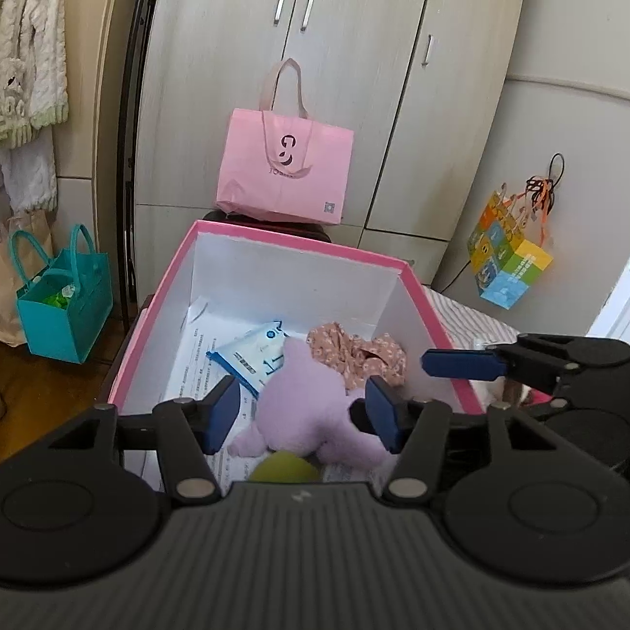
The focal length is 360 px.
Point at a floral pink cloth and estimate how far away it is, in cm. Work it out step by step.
Position in the image: (358, 354)
Opposite edges: (309, 348), (406, 372)
Apparent size = sqrt((406 - 309)^2 + (372 - 348)^2) = 100 px
Actual size: about 8.5 cm
Distance from the camera = focal length * actual size / apparent size = 360 * 8.5 / 100 = 30.6 cm
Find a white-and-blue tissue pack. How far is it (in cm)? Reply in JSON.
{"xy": [254, 354], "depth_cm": 31.2}
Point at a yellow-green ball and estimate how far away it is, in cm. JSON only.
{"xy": [283, 468], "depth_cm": 21.3}
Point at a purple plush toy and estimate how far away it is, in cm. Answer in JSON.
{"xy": [305, 412], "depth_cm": 23.8}
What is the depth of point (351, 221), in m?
1.093
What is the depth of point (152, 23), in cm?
65.2
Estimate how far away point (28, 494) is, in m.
0.047
